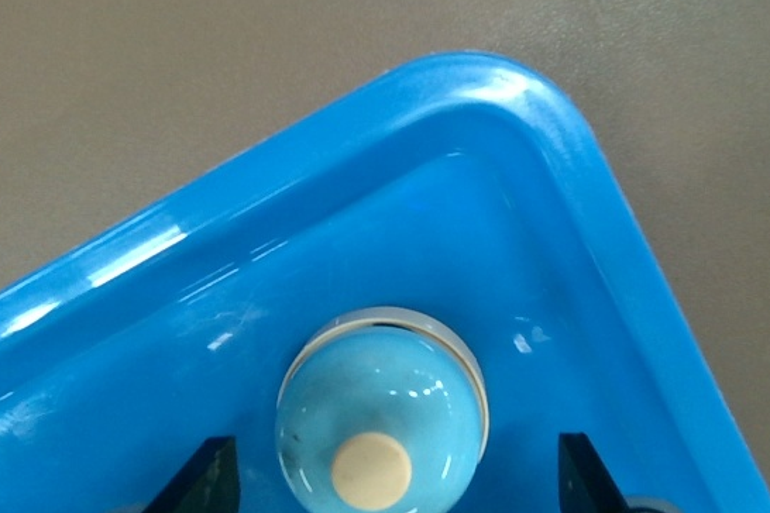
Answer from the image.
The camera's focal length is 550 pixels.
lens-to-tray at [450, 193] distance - 16.8 centimeters
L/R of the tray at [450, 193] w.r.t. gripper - Right
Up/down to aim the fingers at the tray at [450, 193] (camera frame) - Up
